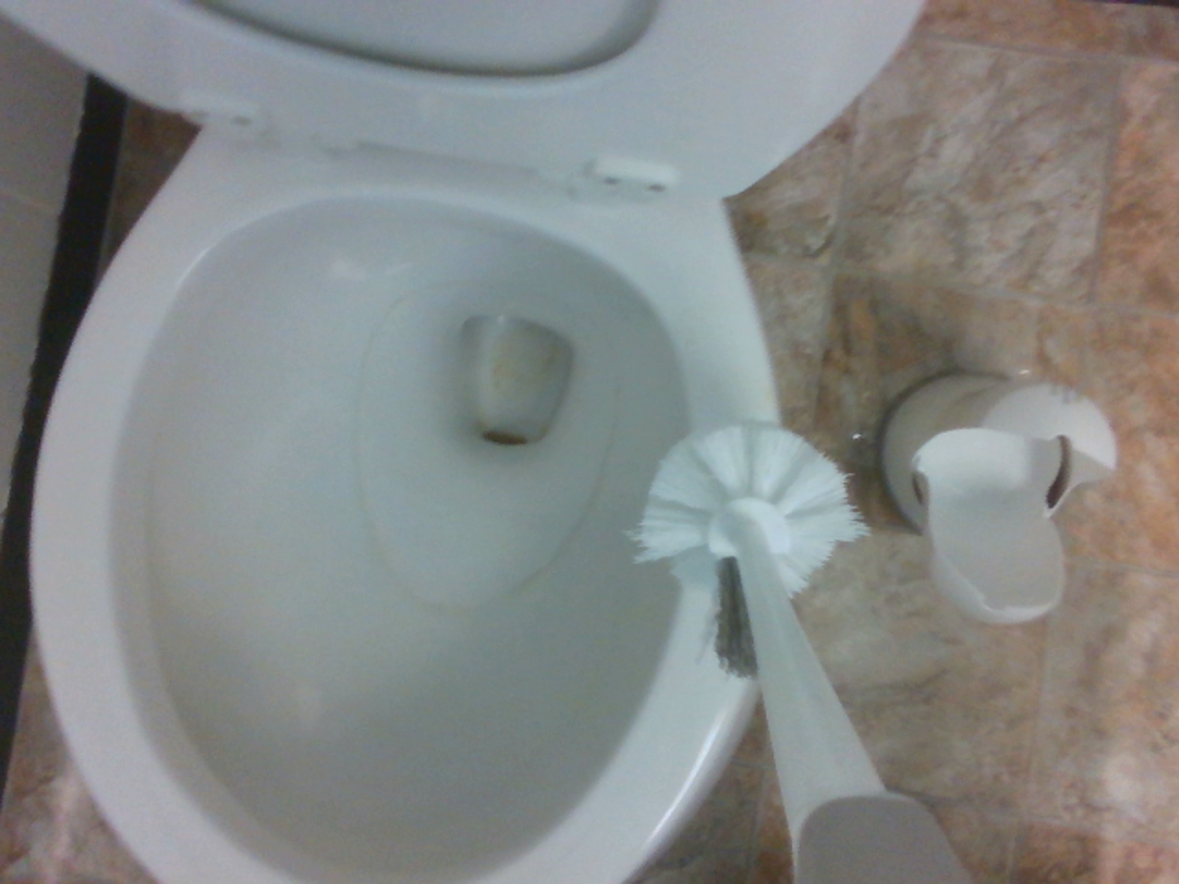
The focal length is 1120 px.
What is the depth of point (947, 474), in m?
0.755
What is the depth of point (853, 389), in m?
0.869
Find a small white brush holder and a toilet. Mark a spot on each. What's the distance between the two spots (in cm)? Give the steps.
Small white brush holder: pixel (984, 452), depth: about 72.2 cm
Toilet: pixel (398, 345), depth: about 70.5 cm
Difference across the image: about 38.0 cm
Depth difference = 72.2 - 70.5 = 1.7 cm
Distance = sqrt(difference across the image^2 + depth difference^2) = sqrt(38.0^2 + 1.7^2) = 38.0 cm
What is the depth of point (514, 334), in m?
0.791
